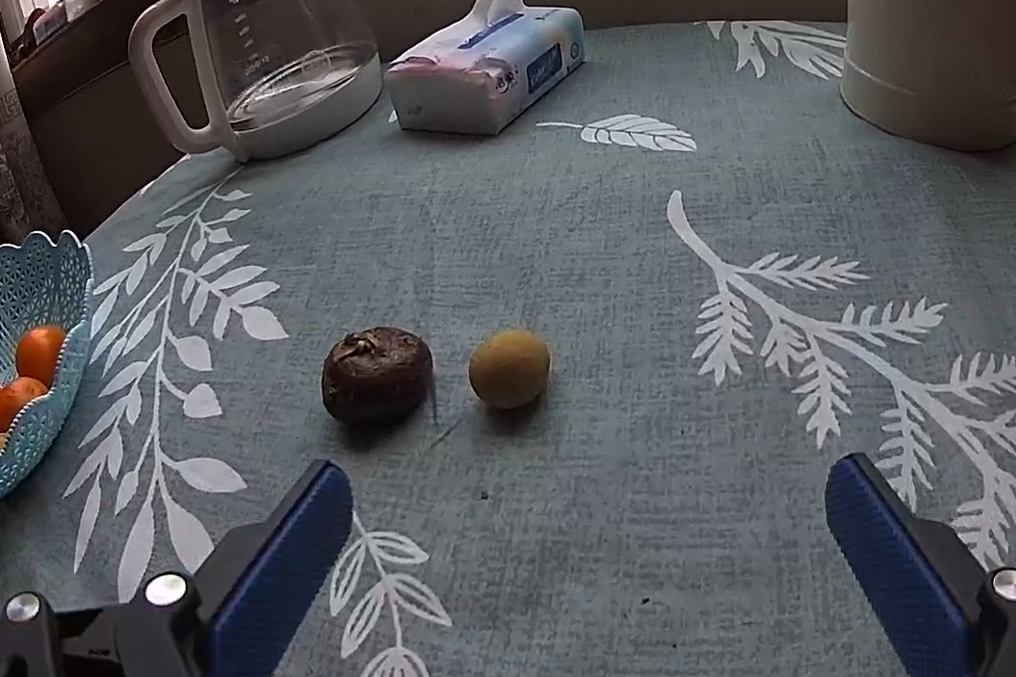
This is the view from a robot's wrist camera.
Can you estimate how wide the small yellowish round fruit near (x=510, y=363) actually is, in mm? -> Around 27 mm, I'd say.
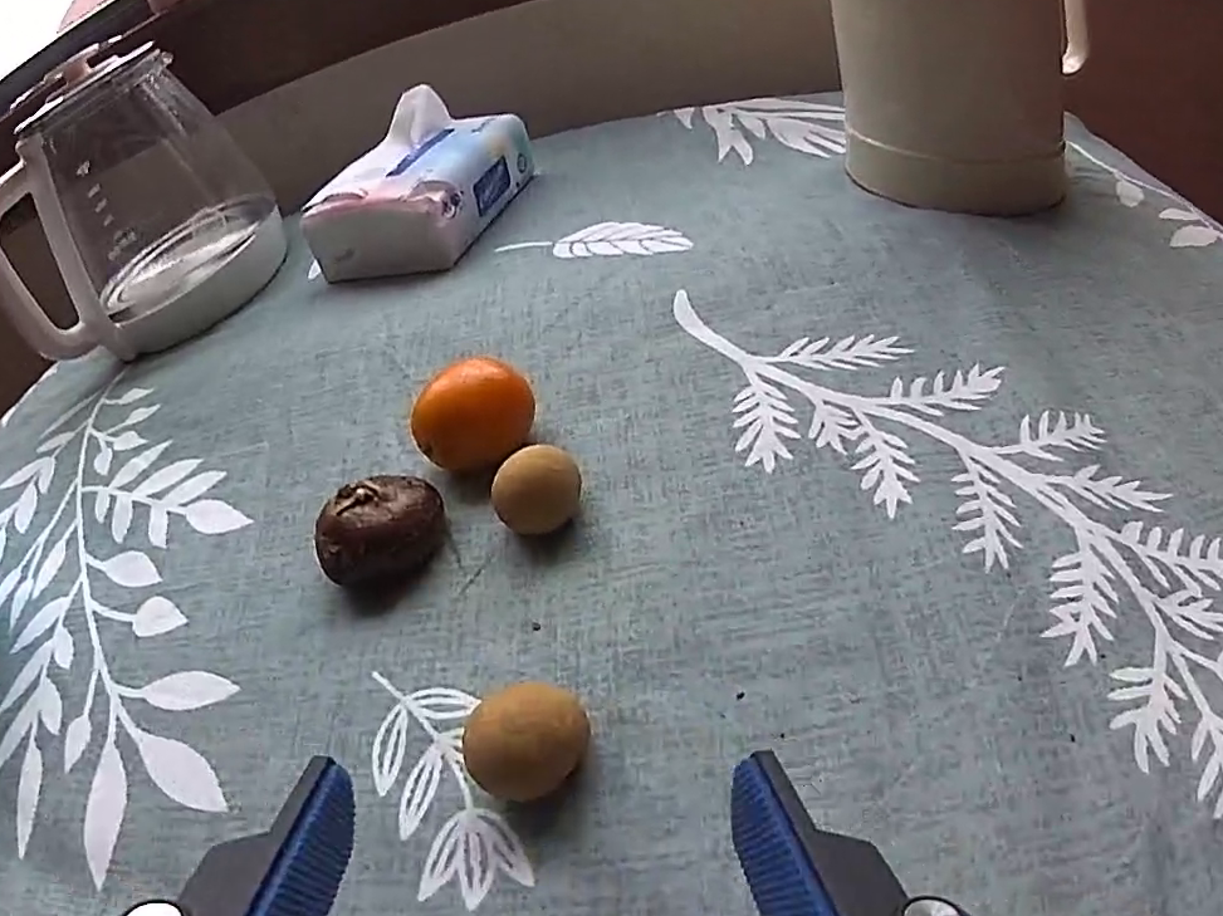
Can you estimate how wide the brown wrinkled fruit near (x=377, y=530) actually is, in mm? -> Around 41 mm, I'd say.
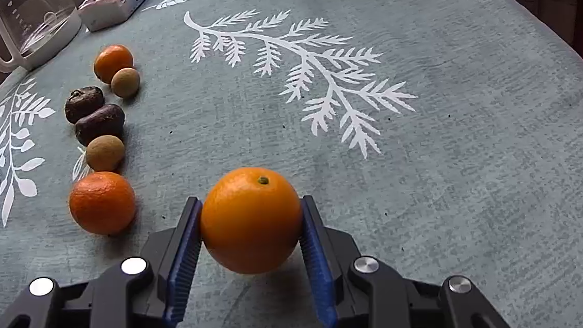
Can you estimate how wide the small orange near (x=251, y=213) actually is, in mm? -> Around 35 mm, I'd say.
